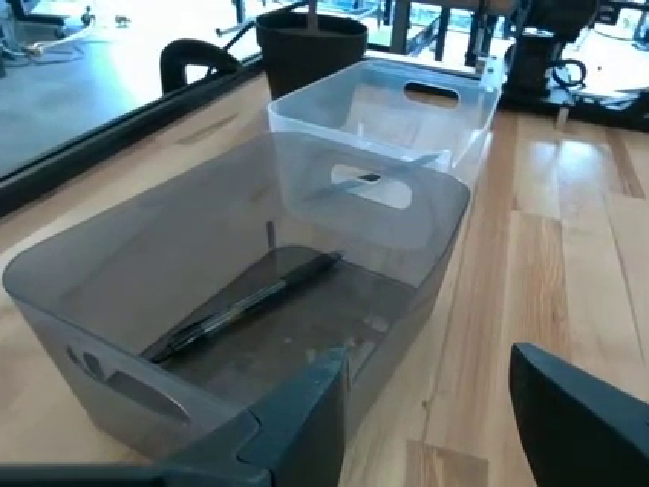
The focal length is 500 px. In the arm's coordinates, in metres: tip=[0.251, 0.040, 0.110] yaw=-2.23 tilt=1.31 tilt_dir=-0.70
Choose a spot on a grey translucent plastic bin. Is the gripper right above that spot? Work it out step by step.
Grey translucent plastic bin: at (55, 284)
Going straight down, the gripper lands: below the picture
Offset right in the picture ≈ -0.143 m
Offset up in the picture ≈ 0.092 m
Picture right, in the arm's axes = (cos(yaw), sin(yaw)) = (cos(-2.23), sin(-2.23)) = (-0.612, -0.790)
Picture up, in the arm's axes = (-sin(yaw), cos(yaw)) = (0.790, -0.612)
Move = offset right * picture right + offset up * picture up = -0.143 * (-0.612, -0.790) + 0.092 * (0.790, -0.612) = (0.160, 0.057) m
New position = tip + move = (0.251, 0.040) + (0.160, 0.057) = (0.411, 0.097) m
Length of the move = sqrt(0.160^2 + 0.057^2) = 0.170 m
Lined up (within 0.02 m)? 0.170 >= 0.02, so no
